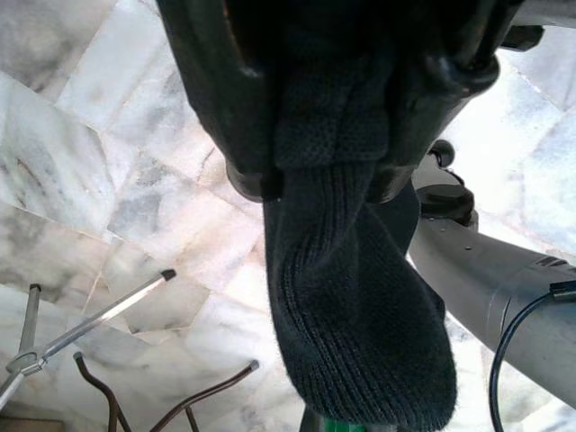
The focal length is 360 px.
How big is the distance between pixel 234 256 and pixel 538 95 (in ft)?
2.45

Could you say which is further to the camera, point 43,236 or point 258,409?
point 258,409

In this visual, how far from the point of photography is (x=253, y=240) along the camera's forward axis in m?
0.89

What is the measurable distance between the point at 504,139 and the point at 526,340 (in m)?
0.61

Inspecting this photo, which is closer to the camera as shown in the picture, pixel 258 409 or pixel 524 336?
pixel 524 336

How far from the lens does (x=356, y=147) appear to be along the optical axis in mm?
60

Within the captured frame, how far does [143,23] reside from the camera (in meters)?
0.71

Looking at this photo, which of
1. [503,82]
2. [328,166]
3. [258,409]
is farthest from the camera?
[258,409]

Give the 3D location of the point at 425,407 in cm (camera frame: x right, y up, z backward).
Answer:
(2.6, -3.5, -6.7)

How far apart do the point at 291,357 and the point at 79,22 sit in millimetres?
882

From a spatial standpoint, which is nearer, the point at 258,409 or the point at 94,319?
the point at 94,319

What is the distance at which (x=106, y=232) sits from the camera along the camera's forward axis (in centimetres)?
91.3

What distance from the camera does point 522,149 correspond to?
749 mm

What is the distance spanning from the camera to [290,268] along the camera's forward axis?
66 mm

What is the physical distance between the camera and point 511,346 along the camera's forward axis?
0.896 ft

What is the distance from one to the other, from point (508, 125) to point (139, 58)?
30.34 inches

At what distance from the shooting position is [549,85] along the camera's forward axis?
27.17 inches

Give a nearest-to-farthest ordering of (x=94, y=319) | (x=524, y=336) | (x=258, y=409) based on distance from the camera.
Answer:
(x=524, y=336), (x=94, y=319), (x=258, y=409)

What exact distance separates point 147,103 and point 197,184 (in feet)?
0.67

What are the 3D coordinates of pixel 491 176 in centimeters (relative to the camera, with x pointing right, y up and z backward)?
(44.7, 9.8, -78.0)

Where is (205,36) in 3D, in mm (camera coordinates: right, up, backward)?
(-14, 32, -61)

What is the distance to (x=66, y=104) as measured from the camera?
78.7 centimetres

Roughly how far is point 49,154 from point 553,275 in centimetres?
97.6
